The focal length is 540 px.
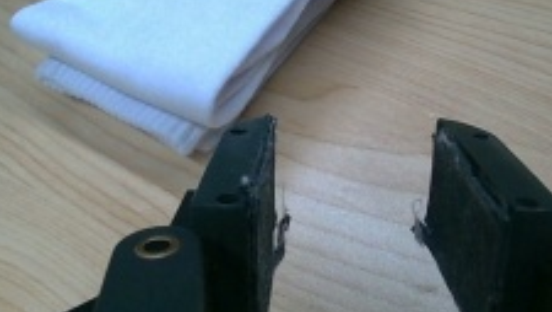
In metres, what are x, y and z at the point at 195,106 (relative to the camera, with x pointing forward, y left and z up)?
(0.149, 0.022, 0.014)

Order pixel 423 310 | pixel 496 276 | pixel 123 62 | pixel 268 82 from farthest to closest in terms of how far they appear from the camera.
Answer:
pixel 268 82 → pixel 123 62 → pixel 423 310 → pixel 496 276

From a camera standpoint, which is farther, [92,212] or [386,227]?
[92,212]

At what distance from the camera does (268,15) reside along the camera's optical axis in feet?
0.504

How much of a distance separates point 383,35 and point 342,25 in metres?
0.017

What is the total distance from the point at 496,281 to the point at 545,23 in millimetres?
154

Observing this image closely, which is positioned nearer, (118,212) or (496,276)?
(496,276)

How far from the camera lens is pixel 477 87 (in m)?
0.175

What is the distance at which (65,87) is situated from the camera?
185 millimetres

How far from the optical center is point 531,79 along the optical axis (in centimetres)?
17.3

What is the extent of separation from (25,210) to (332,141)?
101mm

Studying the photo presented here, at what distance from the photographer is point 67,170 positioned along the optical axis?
0.184 metres

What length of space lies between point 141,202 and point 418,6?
0.413ft

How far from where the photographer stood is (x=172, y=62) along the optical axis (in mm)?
153

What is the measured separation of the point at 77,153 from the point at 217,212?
135 mm

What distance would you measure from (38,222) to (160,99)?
0.059 metres

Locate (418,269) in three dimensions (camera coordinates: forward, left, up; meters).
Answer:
(0.144, -0.039, -0.031)

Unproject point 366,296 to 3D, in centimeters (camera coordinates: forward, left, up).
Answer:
(14.2, -2.4, -3.7)

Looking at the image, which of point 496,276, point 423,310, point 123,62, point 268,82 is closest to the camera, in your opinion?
point 496,276

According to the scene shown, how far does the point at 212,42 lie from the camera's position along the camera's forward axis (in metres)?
0.153

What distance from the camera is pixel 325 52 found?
19.6 centimetres

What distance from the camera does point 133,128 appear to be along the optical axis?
0.190 meters

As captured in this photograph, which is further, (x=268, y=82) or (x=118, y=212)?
(x=268, y=82)
